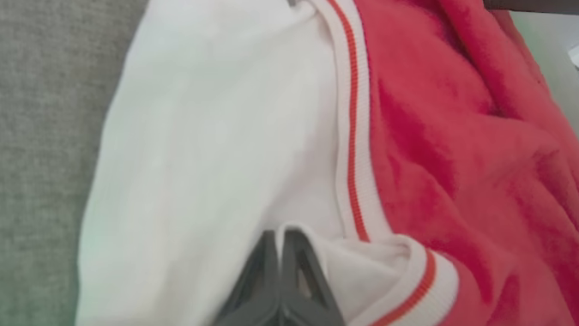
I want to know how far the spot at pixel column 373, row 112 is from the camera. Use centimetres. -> 16.5
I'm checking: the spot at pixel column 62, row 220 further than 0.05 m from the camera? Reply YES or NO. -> YES
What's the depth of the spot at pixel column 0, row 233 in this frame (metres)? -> 0.084
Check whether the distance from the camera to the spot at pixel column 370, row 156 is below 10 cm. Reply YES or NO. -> NO
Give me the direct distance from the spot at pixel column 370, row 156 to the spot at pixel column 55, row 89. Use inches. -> 4.2
